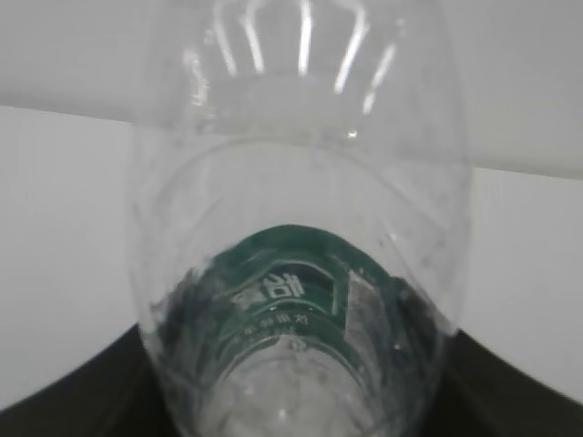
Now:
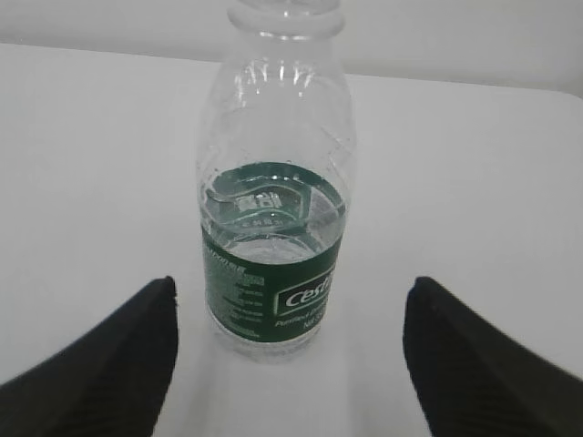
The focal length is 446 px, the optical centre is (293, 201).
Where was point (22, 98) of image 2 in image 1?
out of view
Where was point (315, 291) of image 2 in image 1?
out of view
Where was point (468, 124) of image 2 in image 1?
[520, 219]
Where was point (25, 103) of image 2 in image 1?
[1, 176]
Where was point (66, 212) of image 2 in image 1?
[29, 328]
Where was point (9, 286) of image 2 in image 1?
out of view
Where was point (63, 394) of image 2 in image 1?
on the gripper
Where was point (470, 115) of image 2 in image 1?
[520, 208]
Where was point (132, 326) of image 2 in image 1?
on the gripper
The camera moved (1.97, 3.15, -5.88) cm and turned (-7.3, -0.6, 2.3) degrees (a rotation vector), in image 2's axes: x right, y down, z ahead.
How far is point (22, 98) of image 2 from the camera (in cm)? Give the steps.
Match in image 1: out of view, so can't triangulate
Estimated depth ≈ 37.1 cm
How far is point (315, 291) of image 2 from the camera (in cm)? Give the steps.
Match in image 1: out of view, so can't triangulate
Estimated depth ≈ 18.4 cm
